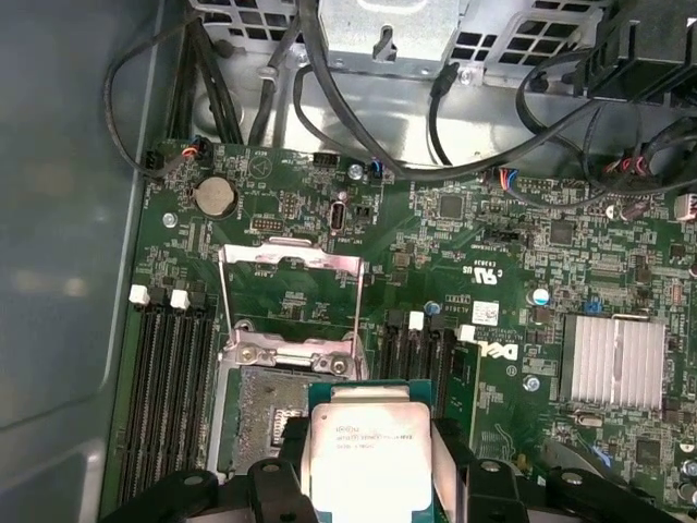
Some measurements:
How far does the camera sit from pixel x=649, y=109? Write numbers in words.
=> Twenty-two centimetres.
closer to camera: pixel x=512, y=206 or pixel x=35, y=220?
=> Pixel x=35, y=220.
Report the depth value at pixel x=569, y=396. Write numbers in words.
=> Twenty-one centimetres.
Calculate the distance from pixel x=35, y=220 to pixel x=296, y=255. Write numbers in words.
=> Eleven centimetres.
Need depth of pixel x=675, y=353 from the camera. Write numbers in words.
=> Twenty-two centimetres.
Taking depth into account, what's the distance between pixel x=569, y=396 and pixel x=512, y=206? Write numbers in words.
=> Ten centimetres.
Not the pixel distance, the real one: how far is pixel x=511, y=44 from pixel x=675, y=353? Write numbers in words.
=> Eighteen centimetres.
